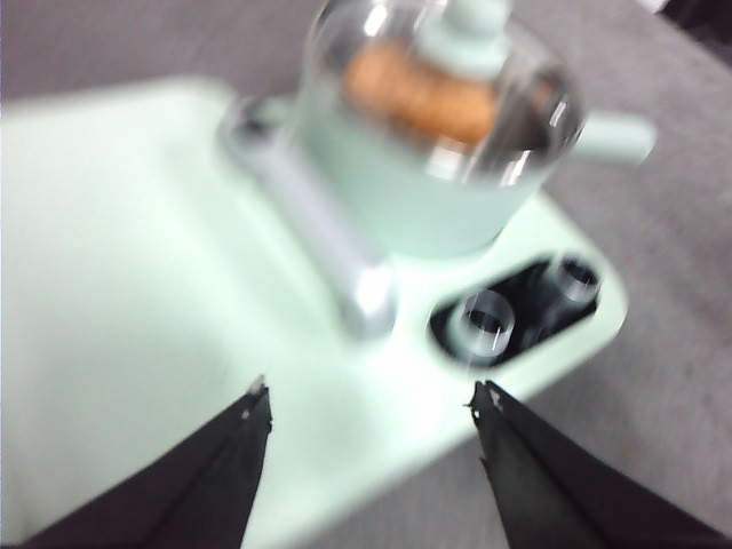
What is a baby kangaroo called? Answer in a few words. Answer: A joey
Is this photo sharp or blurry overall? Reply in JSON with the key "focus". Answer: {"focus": "blurry"}
Quick one: depth of the spot at [419, 97]? Answer: 28.3 centimetres
How far from the spot at [419, 97] is the pot at [423, 184]? Answer: 5.6 centimetres
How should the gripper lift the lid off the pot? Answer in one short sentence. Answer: Grip the knob on top and lift it gently straight up.
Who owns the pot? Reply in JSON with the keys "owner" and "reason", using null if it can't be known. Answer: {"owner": null, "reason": "The photo doesn't show who owns the pot."}
